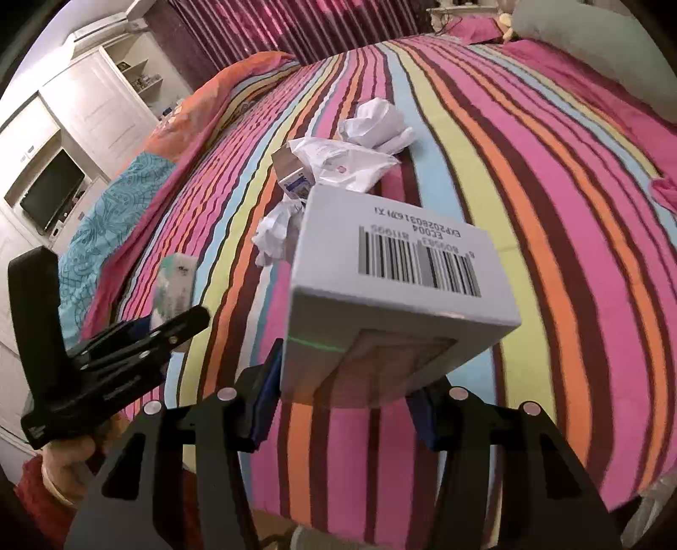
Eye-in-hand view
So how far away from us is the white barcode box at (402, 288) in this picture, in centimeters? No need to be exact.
around 5cm

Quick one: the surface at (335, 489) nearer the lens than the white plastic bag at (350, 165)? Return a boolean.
true

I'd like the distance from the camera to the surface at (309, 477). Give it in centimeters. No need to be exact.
around 13cm

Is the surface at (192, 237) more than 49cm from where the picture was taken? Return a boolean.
false

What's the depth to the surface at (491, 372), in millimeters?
around 124mm

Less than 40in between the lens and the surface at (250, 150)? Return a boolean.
true

